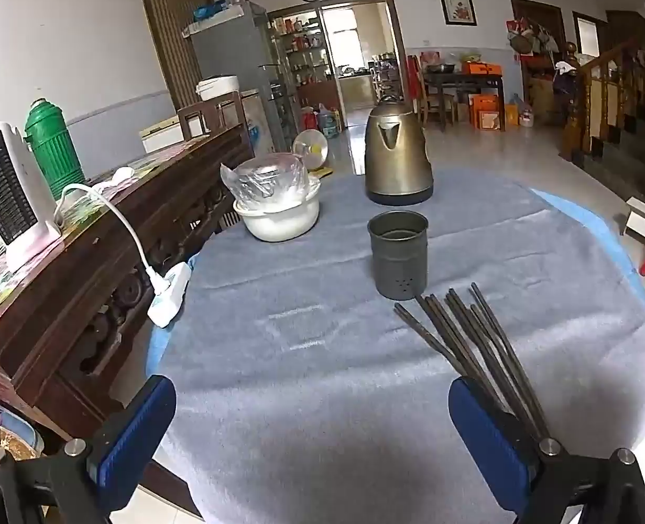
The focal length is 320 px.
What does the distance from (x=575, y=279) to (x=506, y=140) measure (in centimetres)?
354.0

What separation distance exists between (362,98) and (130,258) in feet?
16.74

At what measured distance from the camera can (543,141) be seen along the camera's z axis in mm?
2987

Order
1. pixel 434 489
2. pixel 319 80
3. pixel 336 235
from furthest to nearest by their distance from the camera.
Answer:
pixel 319 80 → pixel 336 235 → pixel 434 489

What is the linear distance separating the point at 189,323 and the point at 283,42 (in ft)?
15.56

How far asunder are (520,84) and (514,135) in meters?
1.28

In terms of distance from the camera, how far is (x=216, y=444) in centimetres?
29.4

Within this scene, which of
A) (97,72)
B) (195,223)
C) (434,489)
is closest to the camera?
(434,489)

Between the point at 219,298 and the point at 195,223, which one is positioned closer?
the point at 219,298

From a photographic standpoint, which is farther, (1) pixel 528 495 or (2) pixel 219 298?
(2) pixel 219 298

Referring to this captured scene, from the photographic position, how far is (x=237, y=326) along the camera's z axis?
450mm

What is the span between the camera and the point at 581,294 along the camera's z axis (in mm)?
358

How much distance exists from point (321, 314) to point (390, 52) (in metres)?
4.97

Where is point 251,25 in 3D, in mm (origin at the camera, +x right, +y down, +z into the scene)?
(-608, -2148, 2279)

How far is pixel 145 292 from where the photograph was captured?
1.736 feet

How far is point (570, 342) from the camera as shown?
30.3 centimetres

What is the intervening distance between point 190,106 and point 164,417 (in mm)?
1832

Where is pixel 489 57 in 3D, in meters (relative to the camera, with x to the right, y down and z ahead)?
(2.417, -2.991, 3.487)

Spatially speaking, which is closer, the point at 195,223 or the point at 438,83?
the point at 195,223

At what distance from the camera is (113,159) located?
1562mm

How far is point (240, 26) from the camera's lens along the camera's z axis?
2283mm

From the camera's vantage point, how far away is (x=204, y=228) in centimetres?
75.7

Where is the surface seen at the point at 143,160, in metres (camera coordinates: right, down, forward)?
(-0.559, -0.333, 0.871)
